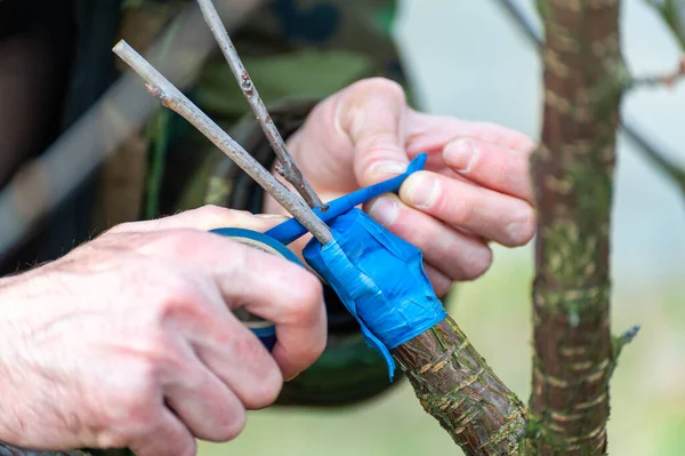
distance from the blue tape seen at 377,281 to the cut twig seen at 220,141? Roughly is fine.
About 3 inches

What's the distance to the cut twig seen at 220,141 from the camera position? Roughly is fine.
About 16 inches

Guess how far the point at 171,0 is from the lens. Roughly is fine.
About 24 inches

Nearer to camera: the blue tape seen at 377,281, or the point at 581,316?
The point at 581,316

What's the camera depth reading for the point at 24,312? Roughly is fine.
About 15 inches

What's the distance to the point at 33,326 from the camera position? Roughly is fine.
About 15 inches

